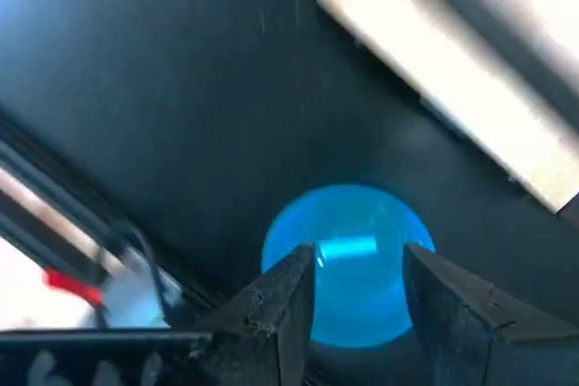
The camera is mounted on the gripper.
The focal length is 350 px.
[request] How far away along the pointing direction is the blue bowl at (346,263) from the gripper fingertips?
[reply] Along the tool axis, the blue bowl at (346,263) sits beyond the tool tip by 15.2 centimetres.
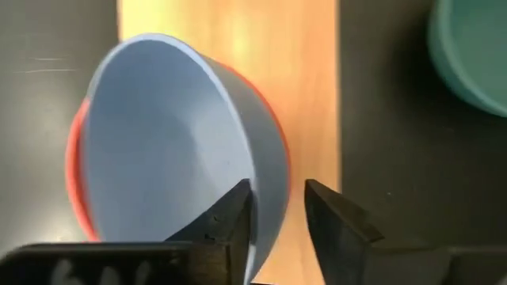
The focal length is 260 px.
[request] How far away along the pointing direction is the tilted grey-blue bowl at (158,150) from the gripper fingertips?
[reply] Along the tool axis, the tilted grey-blue bowl at (158,150) sits beyond the tool tip by 9.2 centimetres.
